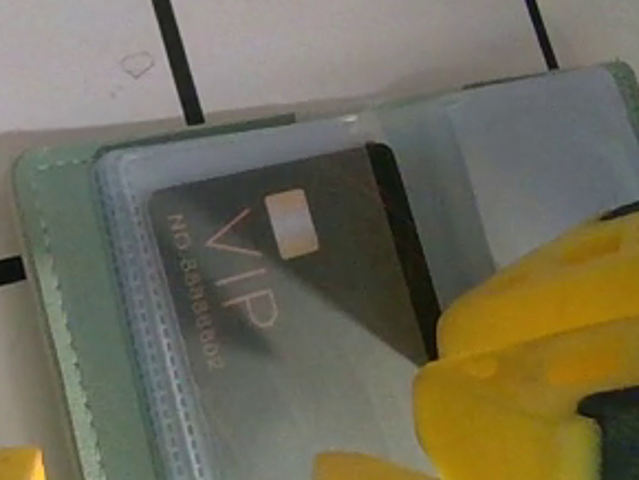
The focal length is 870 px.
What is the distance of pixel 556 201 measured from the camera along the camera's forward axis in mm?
189

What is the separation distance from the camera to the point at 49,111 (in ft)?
0.45

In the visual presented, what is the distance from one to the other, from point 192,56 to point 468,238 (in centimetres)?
6.2

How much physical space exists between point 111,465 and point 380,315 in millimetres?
54

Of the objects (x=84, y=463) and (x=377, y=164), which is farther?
(x=377, y=164)

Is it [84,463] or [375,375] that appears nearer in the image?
[84,463]

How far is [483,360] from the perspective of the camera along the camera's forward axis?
0.448ft

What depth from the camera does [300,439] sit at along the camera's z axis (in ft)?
0.47

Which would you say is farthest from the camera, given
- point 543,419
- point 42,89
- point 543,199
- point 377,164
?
point 543,199

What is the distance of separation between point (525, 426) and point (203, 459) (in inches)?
1.83

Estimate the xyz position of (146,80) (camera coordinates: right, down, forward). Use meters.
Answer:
(-0.030, -0.028, 0.150)

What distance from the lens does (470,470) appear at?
135mm

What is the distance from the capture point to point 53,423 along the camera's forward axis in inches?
5.11

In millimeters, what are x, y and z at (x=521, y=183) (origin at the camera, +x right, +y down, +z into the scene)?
(39, -12, 183)

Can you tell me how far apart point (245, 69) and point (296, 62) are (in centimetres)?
1.2

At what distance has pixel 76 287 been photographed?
0.13m

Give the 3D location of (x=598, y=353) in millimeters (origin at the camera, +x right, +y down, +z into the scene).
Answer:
(37, 15, 126)

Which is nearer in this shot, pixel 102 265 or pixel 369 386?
pixel 102 265

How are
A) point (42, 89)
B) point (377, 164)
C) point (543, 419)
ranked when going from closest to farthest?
point (543, 419) → point (42, 89) → point (377, 164)

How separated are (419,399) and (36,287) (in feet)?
0.20

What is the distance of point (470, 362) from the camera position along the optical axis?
0.451 ft

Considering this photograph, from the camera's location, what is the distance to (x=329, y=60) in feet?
0.57

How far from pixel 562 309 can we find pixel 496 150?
1.63 inches
